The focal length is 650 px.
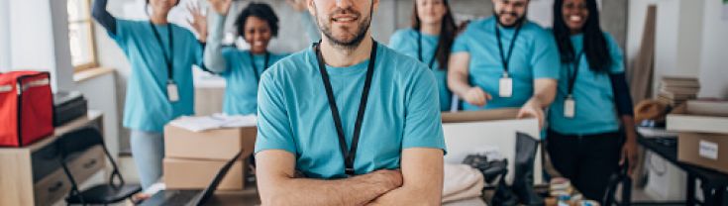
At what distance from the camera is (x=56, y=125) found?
368 centimetres

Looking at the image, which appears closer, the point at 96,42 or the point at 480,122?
the point at 480,122

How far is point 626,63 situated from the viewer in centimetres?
576

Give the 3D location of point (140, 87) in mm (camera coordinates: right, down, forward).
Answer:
(-1262, -87, 3691)

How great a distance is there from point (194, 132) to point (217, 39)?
1070mm

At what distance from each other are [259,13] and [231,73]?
0.40m

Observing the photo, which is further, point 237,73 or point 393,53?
point 237,73

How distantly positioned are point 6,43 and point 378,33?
294 cm

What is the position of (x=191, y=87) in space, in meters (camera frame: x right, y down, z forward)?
(-1.02, -0.09, 3.87)

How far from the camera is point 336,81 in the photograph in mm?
1759

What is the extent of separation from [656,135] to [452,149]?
205 cm

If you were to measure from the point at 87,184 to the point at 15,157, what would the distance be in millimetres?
1849

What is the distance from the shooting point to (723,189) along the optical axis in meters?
3.12

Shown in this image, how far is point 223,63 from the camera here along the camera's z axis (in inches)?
148

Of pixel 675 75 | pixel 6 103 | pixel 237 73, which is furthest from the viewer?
pixel 675 75

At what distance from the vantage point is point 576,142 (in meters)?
3.38

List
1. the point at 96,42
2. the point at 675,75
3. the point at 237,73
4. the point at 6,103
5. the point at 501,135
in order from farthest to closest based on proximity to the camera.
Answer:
the point at 96,42
the point at 675,75
the point at 237,73
the point at 6,103
the point at 501,135

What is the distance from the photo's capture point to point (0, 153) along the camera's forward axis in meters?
3.16

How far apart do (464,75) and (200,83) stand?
9.49 feet

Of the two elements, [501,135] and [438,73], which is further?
[438,73]

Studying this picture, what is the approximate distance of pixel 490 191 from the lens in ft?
8.55

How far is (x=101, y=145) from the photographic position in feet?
13.5

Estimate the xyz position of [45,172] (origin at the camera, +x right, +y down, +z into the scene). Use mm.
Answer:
(-1678, 367, 3443)
